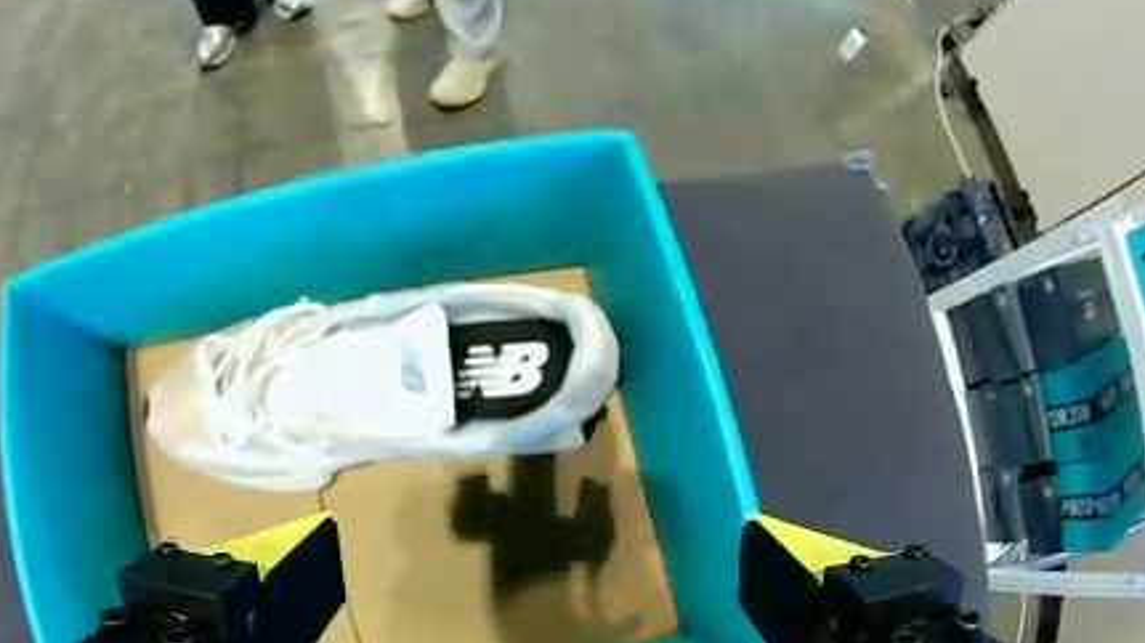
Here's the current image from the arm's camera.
<question>Look at the sneaker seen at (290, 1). Is the shoe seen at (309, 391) closer to the camera than that, or farther?</question>
<answer>Closer</answer>
<question>With fingers that open to 18 cm, is the shoe narrow enough for the gripper to close around it? Write 1 for yes and 0 for no.</question>
<answer>1</answer>
<question>On screen, must the sneaker move down or up to reach the shoe?</question>
<answer>Down</answer>
